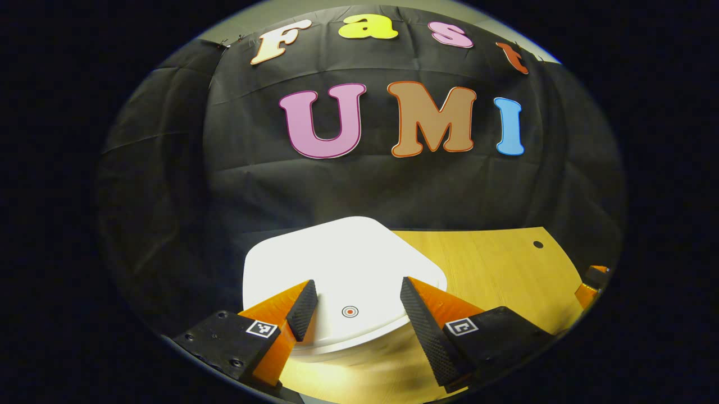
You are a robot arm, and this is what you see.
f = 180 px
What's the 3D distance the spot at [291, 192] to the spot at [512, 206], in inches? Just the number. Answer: 38.8
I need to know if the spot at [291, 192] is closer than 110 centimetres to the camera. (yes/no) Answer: Yes.
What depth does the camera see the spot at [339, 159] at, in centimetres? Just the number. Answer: 60.4
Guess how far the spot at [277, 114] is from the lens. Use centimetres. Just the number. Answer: 53.4
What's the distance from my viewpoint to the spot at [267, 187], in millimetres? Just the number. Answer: 678
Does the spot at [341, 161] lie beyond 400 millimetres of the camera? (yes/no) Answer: Yes.
